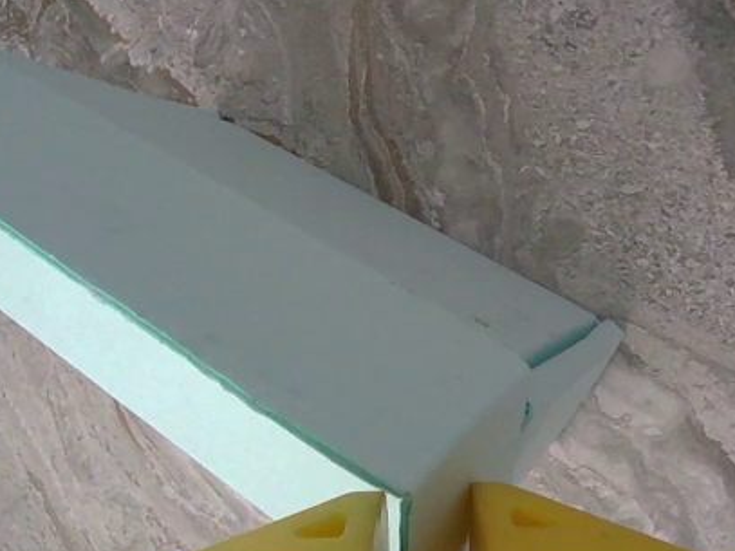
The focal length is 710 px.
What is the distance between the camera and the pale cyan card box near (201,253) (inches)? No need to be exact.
4
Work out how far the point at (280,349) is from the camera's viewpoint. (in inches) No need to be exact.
4
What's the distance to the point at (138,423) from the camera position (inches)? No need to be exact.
11
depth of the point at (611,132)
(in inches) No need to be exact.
8
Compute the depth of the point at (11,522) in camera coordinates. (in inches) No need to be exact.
12
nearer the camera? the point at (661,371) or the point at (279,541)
point at (279,541)
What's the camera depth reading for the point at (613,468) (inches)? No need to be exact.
8
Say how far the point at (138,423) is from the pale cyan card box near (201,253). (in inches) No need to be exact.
7
